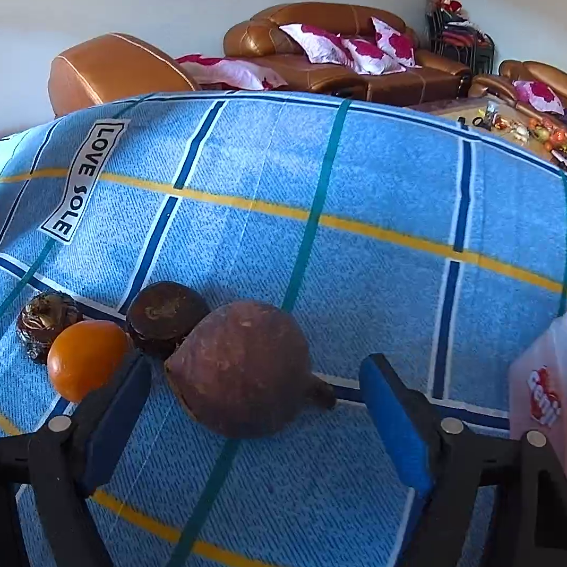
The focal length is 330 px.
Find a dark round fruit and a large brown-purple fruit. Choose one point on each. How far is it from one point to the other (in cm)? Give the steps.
Dark round fruit: at (165, 313), depth ≈ 13.3 cm
Large brown-purple fruit: at (245, 366), depth ≈ 9.4 cm
Offset in the image plane ≈ 3.6 cm
Depth offset = 13.3 − 9.4 = 3.9 cm
Straight-line distance = √(offset in the image plane² + depth offset²) = √(3.6² + 3.9²) = 5.3 cm
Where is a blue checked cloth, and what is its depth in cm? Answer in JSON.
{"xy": [356, 180], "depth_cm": 16.1}
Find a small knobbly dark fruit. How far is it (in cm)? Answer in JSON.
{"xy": [45, 324], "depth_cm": 13.1}
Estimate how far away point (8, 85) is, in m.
1.289
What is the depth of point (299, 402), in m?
0.100
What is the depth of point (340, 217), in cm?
16.1
